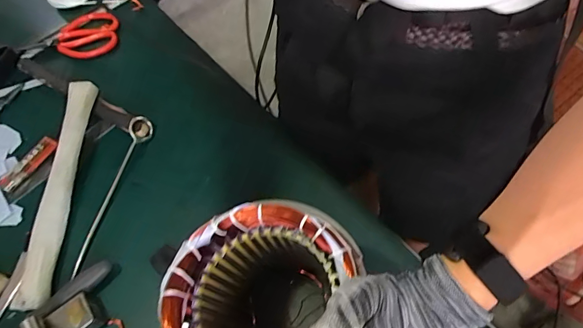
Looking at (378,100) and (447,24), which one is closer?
(447,24)

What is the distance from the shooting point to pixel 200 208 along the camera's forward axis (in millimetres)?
506

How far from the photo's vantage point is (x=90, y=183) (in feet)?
1.769

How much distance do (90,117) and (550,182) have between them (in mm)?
547

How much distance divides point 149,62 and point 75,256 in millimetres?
300

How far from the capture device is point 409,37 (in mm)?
329

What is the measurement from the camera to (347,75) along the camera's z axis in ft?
1.286

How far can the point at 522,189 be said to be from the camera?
0.254m

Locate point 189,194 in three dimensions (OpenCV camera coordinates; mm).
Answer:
(-128, 39, 513)

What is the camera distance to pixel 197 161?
1.749ft

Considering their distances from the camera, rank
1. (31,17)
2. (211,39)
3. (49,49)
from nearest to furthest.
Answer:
(49,49) → (31,17) → (211,39)

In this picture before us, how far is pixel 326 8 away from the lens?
0.366 meters

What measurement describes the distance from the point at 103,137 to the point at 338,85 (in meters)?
0.343

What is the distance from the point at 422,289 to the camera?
26.2cm

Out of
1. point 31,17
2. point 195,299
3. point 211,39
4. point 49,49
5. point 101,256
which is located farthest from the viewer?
point 211,39

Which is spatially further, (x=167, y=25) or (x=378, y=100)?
(x=167, y=25)

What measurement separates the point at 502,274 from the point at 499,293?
1.8cm

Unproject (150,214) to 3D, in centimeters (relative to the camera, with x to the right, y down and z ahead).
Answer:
(-17.3, 6.2, 49.8)

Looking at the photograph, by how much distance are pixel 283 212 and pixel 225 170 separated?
22.5 cm

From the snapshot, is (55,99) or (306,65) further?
(55,99)

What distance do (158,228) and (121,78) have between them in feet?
0.813

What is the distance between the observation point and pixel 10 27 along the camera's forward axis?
0.845 m

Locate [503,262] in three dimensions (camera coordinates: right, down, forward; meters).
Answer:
(0.136, 0.063, 0.239)
